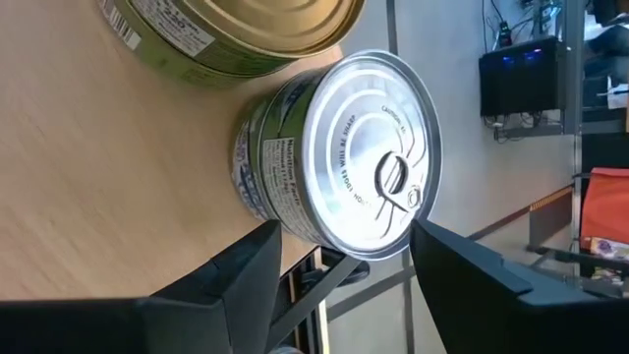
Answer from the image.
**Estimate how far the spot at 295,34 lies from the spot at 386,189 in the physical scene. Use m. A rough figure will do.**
Around 0.07 m, point to point.

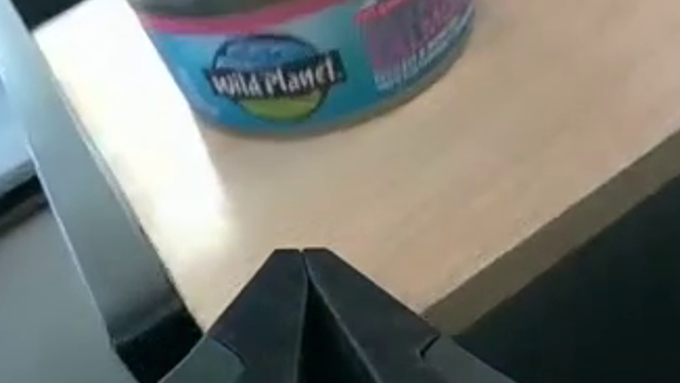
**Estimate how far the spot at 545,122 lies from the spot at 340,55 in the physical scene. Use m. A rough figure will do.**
Around 0.04 m, point to point.

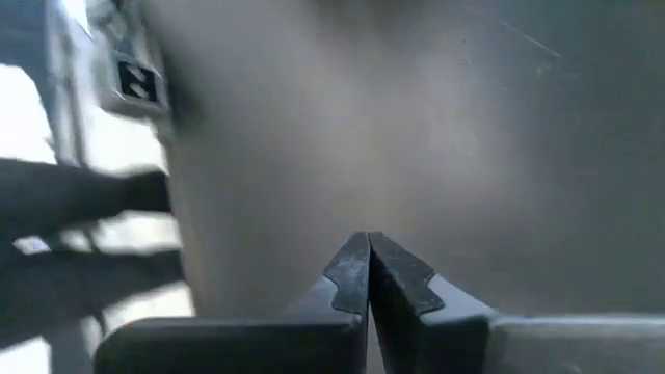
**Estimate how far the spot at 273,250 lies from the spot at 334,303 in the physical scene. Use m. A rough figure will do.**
Around 0.20 m, point to point.

